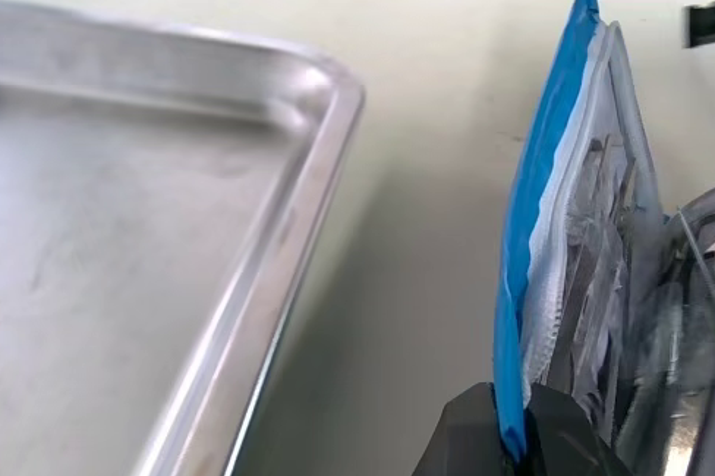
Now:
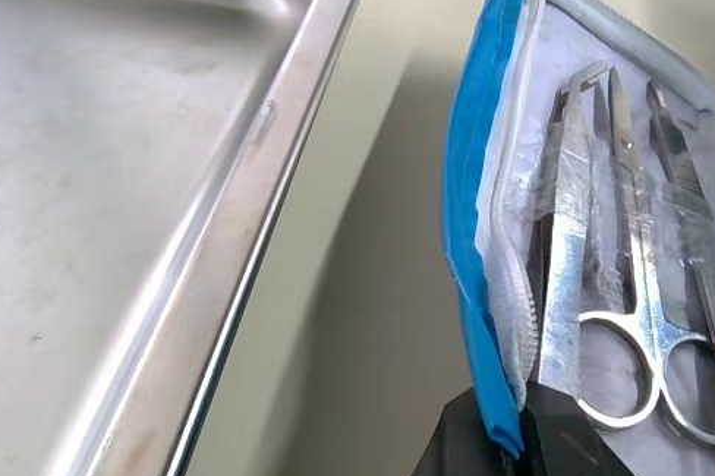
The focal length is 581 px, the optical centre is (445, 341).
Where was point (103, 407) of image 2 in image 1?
[167, 444]
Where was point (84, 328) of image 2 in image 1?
[150, 385]
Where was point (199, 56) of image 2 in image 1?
[234, 162]
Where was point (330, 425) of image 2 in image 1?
[337, 455]
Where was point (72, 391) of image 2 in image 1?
[143, 432]
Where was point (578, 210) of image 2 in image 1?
hidden
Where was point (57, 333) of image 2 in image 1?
[130, 388]
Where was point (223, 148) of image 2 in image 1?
[253, 239]
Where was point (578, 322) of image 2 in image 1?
hidden
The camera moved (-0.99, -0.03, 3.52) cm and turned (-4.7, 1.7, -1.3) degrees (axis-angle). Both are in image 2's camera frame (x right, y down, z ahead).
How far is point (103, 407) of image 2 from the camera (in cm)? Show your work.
Same point in image 1: (167, 444)
Lens distortion: small
With the camera's turn undone = (167, 444) rotated by (4.7, -1.7, 1.3) degrees = (147, 390)
Shift in x = 147 - 103 = 44 px
Pixels from centre = 147 - 445 = -298 px
Depth = (focal length × move right - pixels from centre × move ahead) / shift = (581 × (-0.99) - (-298) × 3.52) / 44 = (-575.19 - (-1048.96)) / 44 = 473.77 / 44 = 10.8 cm
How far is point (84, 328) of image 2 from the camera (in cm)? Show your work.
Same point in image 1: (150, 385)
Lens distortion: small
With the camera's turn undone = (150, 385) rotated by (4.7, -1.7, 1.3) degrees = (128, 331)
Shift in x = 128 - 84 = 44 px
Pixels from centre = 128 - 445 = -317 px
Depth = (focal length × move right - pixels from centre × move ahead) / shift = (581 × (-0.99) - (-317) × 3.52) / 44 = (-575.19 - (-1115.84)) / 44 = 540.65 / 44 = 12.3 cm
